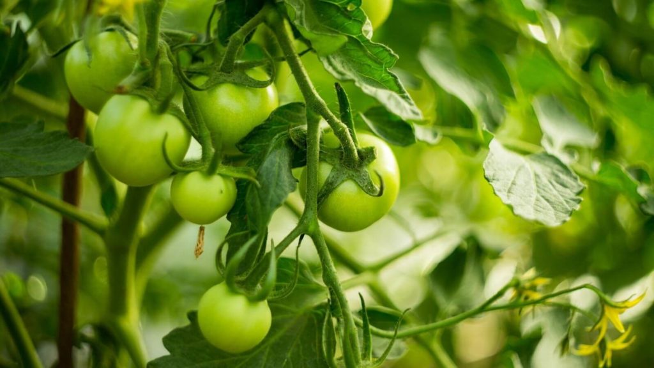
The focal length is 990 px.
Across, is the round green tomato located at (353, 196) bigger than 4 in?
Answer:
nope
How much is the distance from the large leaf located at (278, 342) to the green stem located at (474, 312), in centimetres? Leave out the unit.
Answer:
12.8
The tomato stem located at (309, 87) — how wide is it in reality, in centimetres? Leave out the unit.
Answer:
0.6
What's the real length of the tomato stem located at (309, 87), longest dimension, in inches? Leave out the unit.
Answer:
3.5
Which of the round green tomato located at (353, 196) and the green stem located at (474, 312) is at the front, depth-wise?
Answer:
round green tomato
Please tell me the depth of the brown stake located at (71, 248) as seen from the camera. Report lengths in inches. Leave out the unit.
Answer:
27.7
